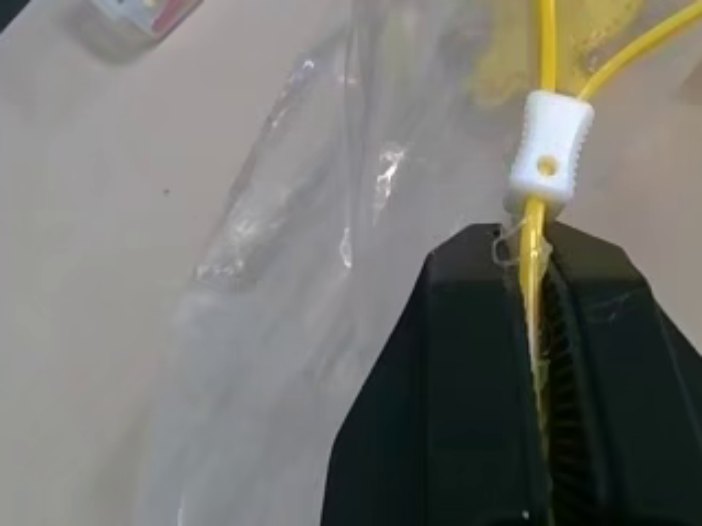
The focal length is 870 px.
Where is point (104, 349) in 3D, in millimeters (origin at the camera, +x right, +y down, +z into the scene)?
(-69, 24, 259)

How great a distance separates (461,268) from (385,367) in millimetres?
13

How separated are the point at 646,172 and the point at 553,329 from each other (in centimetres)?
11.9

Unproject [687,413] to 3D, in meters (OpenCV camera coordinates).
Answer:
(0.026, 0.012, 0.066)

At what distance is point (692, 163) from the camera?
178 mm

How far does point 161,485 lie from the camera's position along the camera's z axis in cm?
21.1

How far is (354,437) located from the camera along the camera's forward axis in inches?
2.79

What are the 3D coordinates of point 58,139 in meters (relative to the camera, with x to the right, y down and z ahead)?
(-0.125, -0.054, 0.386)

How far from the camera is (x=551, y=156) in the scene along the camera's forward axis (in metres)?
0.09

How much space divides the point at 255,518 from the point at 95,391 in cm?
8.0

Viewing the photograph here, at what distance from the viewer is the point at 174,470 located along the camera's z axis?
21.2cm

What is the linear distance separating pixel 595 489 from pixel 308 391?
140mm

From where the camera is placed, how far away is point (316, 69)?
28.2 cm

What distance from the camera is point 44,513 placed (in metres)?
0.23

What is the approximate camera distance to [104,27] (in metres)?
0.44

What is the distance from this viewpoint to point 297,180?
249 millimetres

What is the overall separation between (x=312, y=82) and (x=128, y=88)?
0.430ft
